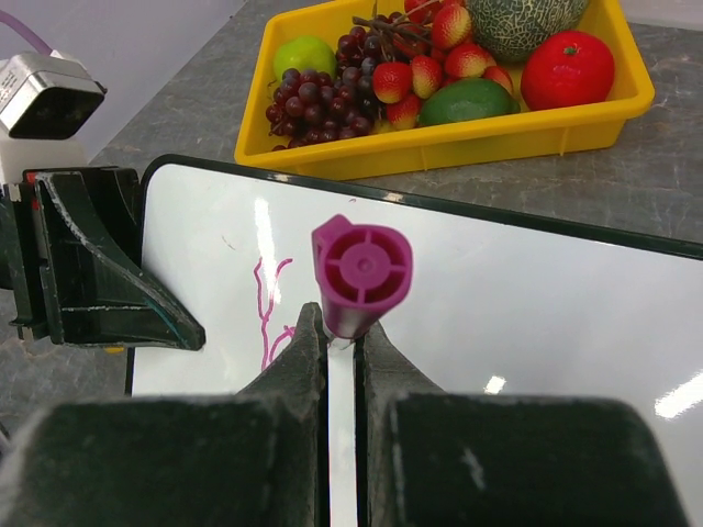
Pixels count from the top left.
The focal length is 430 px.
Estimate the camera's range to pixel (x=156, y=250). A rough figure will do. Answer: The camera sees pixel (x=156, y=250) at a depth of 261 millimetres.
Estimate how far from the lens pixel (x=92, y=305) is. A rough figure will do. Answer: Measured from the camera, pixel (x=92, y=305) is 255 millimetres away.
Looking at this photo, what's the depth of pixel (x=232, y=144)? A rough figure will do. Answer: Looking through the camera, pixel (x=232, y=144) is about 540 millimetres away.
How far away from the viewer does pixel (x=526, y=136) sit? A rough figure will do. Answer: From the viewpoint of this photo, pixel (x=526, y=136) is 378 millimetres away.
How far is pixel (x=167, y=367) from where the picture was taken? A rough figure will do. Answer: The z-distance from the camera to pixel (x=167, y=367) is 266 millimetres.
Next, the distance between pixel (x=232, y=144) and pixel (x=156, y=250). A rough figure will do. Answer: Pixel (x=232, y=144) and pixel (x=156, y=250) are 316 millimetres apart.
Can you tell how far pixel (x=456, y=213) is from the camera? A rough figure will do. Answer: The camera is separated from pixel (x=456, y=213) by 182 millimetres.
